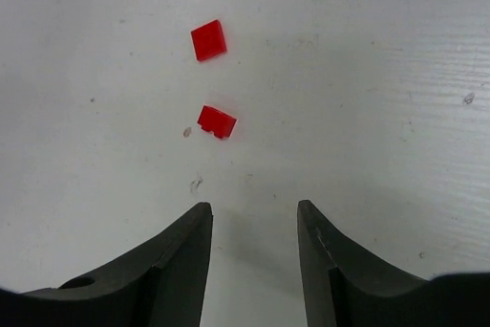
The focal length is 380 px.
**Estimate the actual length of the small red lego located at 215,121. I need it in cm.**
1.8 cm.

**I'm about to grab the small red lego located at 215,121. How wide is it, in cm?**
1.1 cm.

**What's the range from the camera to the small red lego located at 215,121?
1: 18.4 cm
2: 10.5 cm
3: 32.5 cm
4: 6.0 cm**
1

